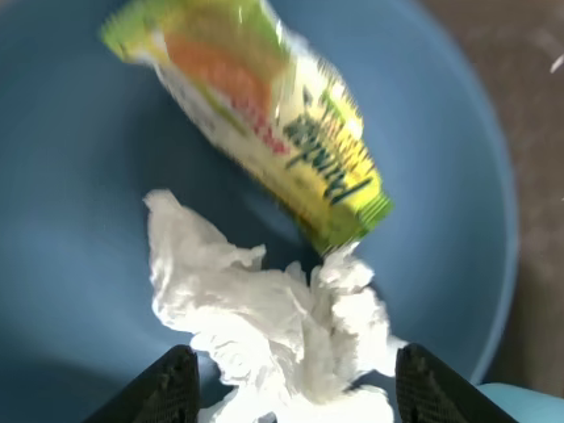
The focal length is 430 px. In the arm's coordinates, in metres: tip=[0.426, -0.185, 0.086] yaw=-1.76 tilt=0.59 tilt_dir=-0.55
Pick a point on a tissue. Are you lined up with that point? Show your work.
Tissue: pixel (292, 334)
Spot straight below the gripper: (253, 327)
Error right in the image ≈ 0.014 m
Error up in the image ≈ -0.002 m
Image right, in the arm's axes = (cos(yaw), sin(yaw)) = (cos(-1.76), sin(-1.76)) = (-0.188, -0.982)
Image up, in the arm's axes = (-sin(yaw), cos(yaw)) = (0.982, -0.188)
Move = error right · image right + error up · image up = 0.014 · (-0.188, -0.982) + (-0.002) · (0.982, -0.188) = (-0.005, -0.013) m
Goal = tip + move = (0.426, -0.185) + (-0.005, -0.013) = (0.421, -0.198) m
Distance to move = √((-0.005)² + (-0.013)²) = 0.014 m
Lined up (within 0.02 m)? 0.014 < 0.02, so yes
